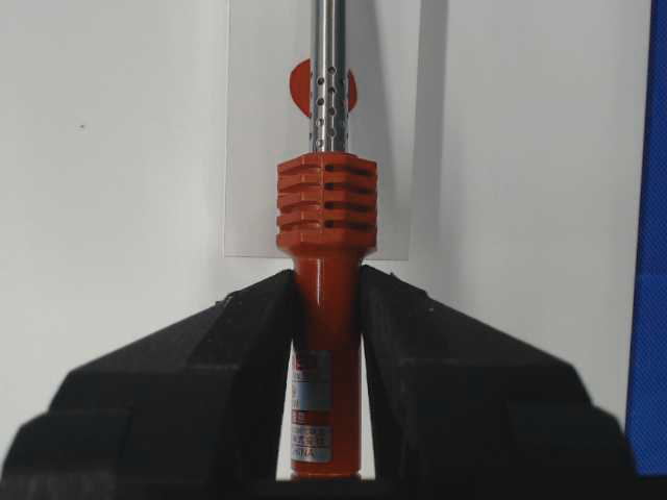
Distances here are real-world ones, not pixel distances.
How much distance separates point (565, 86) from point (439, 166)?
47 mm

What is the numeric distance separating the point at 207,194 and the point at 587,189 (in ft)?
0.382

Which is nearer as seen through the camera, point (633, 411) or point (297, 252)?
point (297, 252)

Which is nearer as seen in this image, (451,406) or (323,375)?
(451,406)

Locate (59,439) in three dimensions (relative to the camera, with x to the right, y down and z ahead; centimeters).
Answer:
(-2.8, 1.8, 6.9)

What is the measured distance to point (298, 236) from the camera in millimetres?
151

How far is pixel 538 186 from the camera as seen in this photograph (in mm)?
209

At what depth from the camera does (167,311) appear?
200 millimetres

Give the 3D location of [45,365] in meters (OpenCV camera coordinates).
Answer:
(-0.083, 0.031, 0.198)

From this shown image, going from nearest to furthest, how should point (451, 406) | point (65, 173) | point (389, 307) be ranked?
point (451, 406), point (389, 307), point (65, 173)

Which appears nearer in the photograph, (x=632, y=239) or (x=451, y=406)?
(x=451, y=406)

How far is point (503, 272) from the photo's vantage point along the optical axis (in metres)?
0.209

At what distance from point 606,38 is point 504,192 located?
5.8cm

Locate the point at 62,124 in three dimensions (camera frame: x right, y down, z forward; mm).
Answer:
(-76, -38, 192)

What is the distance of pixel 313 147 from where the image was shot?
159mm

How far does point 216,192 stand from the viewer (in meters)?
0.195

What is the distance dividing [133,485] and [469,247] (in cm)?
15.6

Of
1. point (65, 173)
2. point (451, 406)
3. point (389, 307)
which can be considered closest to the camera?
point (451, 406)

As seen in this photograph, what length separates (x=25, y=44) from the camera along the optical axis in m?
0.189

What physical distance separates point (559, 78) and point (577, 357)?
8.7cm

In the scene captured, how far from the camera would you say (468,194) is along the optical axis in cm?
20.6

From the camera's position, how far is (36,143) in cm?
19.2
